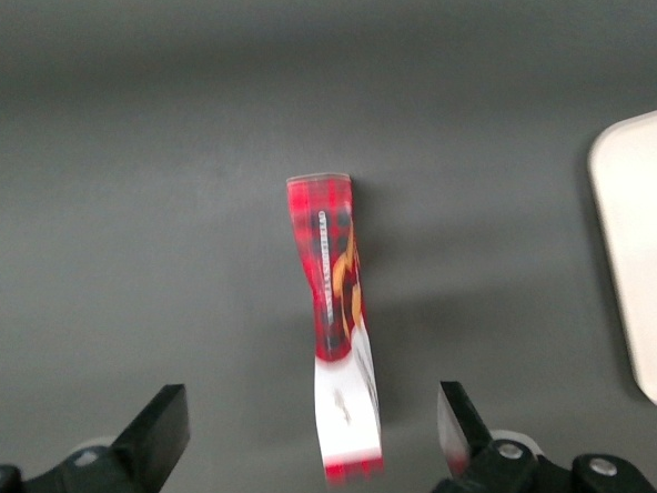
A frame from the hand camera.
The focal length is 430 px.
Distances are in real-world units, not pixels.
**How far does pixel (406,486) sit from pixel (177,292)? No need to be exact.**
approx. 0.27m

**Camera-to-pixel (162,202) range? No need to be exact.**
approx. 0.37m

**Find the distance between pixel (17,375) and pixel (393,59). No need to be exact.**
approx. 0.43m

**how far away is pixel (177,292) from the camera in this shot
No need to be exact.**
approx. 0.38m

